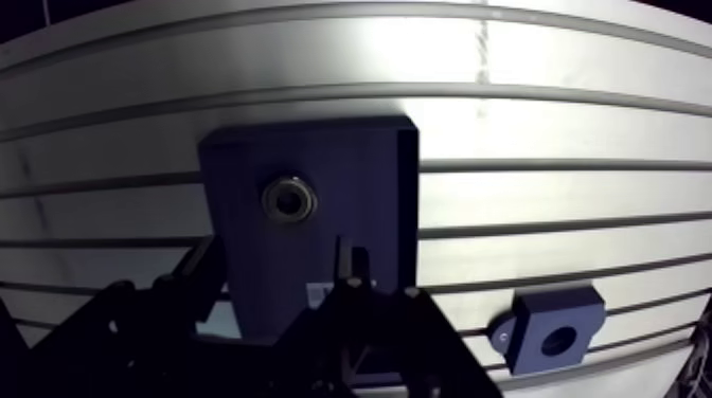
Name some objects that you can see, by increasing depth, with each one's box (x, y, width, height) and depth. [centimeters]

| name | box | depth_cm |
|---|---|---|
| blue block with hole | [199, 116, 220, 226] | 25.2 |
| metal ring | [262, 176, 56, 47] | 25.5 |
| blue block with hole | [490, 286, 116, 90] | 29.4 |

